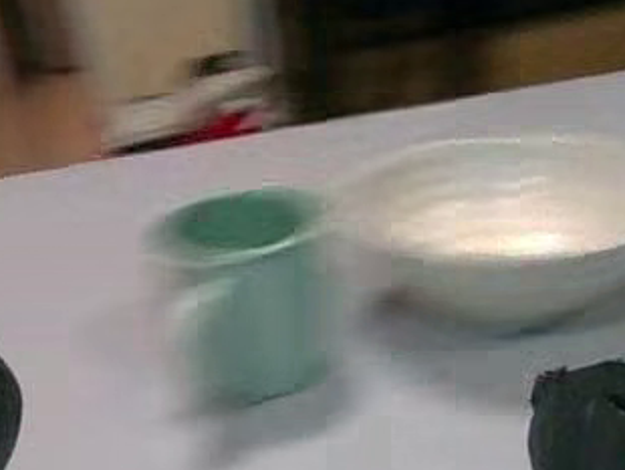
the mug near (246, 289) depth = 343 mm.
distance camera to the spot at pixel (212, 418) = 362 mm.
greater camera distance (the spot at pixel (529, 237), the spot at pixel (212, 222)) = The spot at pixel (529, 237).
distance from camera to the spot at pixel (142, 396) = 382 mm.
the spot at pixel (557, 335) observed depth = 401 mm.
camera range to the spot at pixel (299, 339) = 363 mm.
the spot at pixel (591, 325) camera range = 408 mm.
